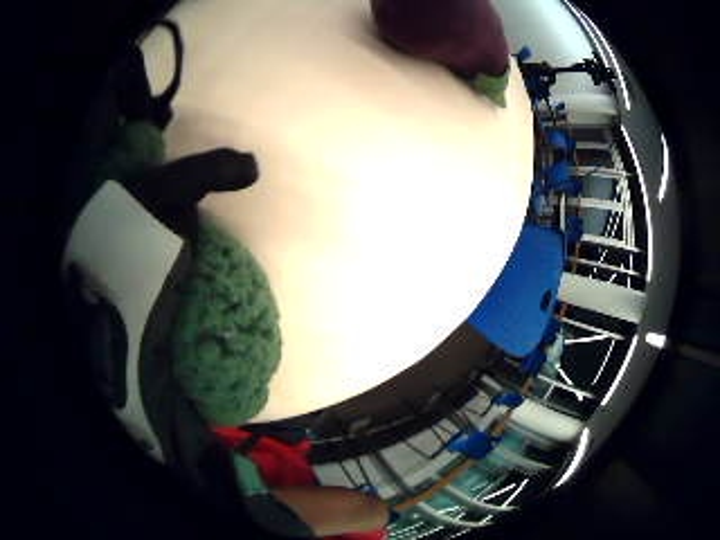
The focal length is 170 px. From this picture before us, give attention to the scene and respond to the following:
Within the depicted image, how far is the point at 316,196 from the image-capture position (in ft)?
0.241
